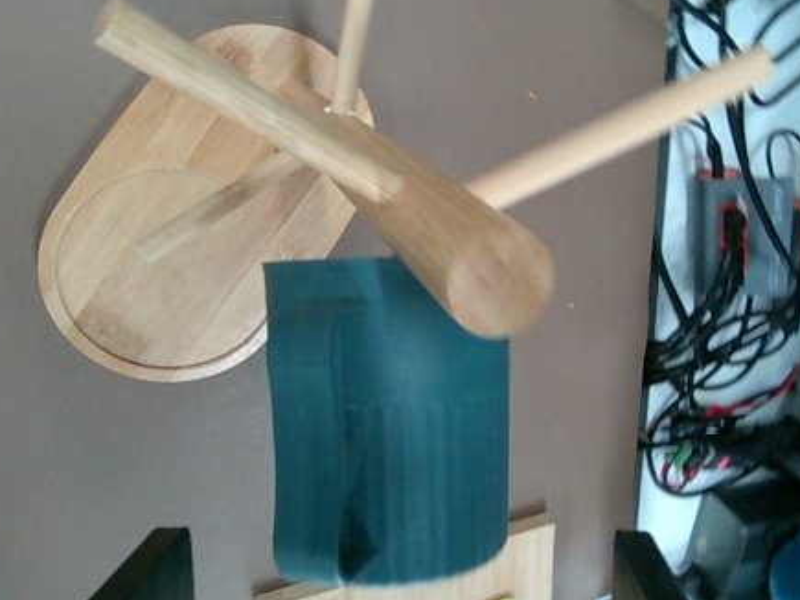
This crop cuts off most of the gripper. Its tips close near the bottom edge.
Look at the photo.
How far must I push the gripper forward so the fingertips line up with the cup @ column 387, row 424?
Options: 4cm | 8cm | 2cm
4cm
